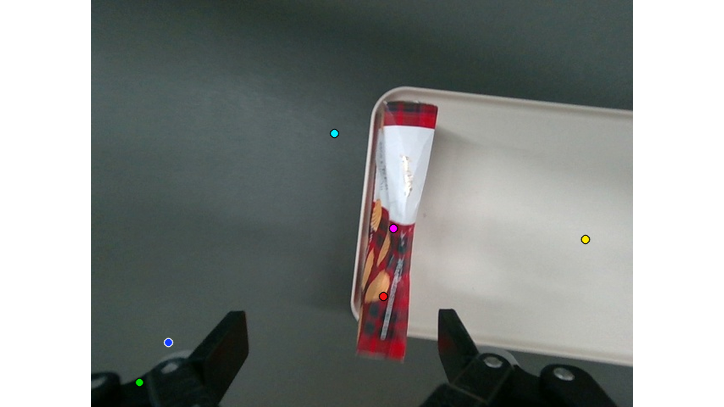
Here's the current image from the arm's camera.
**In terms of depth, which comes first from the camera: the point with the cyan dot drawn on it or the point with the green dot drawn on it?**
The point with the green dot drawn on it is closest.

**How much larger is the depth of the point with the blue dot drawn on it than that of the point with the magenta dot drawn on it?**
About 5.6 in further away.

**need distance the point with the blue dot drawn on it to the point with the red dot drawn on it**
About 12.0 in apart.

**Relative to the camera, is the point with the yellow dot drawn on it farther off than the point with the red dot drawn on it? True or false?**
true

